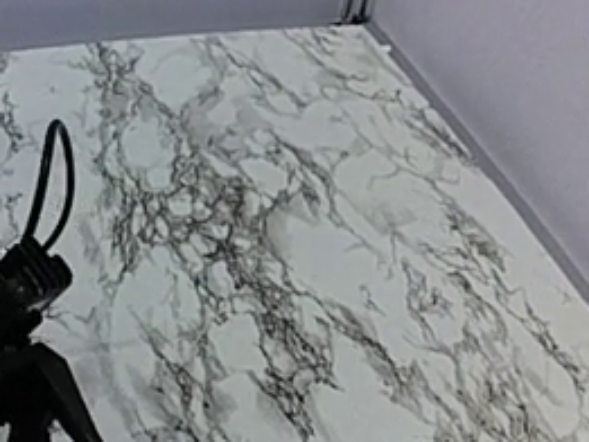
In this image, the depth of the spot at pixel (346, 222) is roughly 72.8 cm.
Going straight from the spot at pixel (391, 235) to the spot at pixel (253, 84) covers 25.8 cm.
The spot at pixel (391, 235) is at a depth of 72.7 cm.
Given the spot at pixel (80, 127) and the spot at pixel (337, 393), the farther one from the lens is the spot at pixel (80, 127).
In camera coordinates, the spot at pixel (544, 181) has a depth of 78.4 cm.
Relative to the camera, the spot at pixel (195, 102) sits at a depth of 82.1 cm.
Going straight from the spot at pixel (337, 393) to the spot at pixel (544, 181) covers 34.8 cm.
